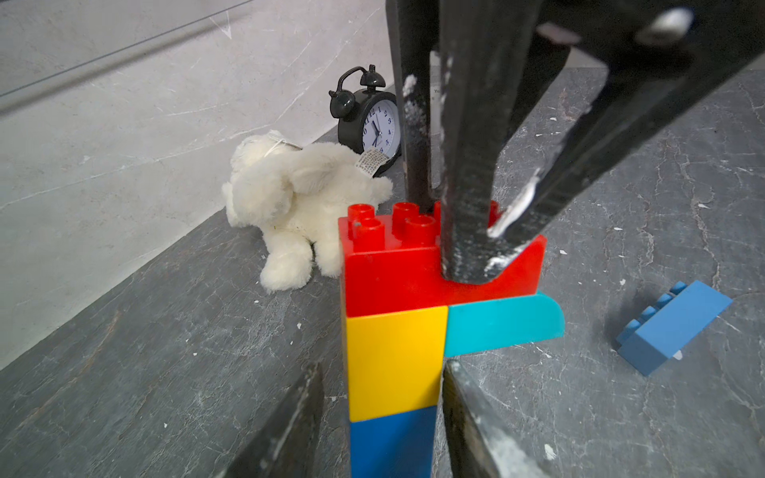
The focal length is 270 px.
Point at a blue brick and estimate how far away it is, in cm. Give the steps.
Position in the image: (393, 443)
Opposite edges: (350, 441), (432, 441)
Size in pixels = 432 - 350 = 82 px
Real size: about 2.9 cm
Distance = focal length * real size / size in pixels = 270 * 2.9 / 82 = 9.5 cm
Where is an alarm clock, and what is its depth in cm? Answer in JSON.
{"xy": [369, 120], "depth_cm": 36.4}
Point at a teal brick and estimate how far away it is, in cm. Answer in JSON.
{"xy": [501, 325], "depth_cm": 8.5}
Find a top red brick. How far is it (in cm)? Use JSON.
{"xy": [393, 273], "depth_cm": 7.2}
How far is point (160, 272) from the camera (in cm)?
38.4
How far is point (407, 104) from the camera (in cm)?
8.8
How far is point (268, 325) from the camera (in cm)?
28.1
